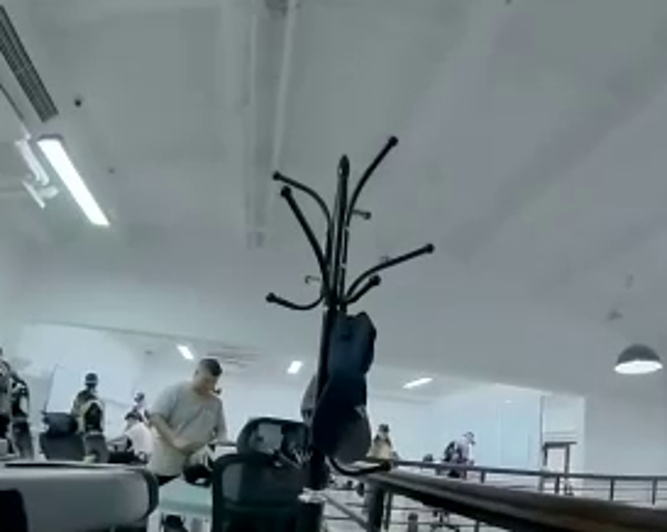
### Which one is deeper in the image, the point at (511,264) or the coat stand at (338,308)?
The point at (511,264).

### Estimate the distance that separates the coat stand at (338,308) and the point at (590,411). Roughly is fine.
20 feet.

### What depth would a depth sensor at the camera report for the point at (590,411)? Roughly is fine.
16 feet.

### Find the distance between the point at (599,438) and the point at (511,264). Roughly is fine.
10 feet.

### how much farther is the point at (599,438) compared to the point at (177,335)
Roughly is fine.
2 feet.

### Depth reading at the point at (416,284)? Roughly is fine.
16 feet.

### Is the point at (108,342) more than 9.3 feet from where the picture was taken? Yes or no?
Yes.

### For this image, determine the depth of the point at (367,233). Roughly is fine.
15 feet.

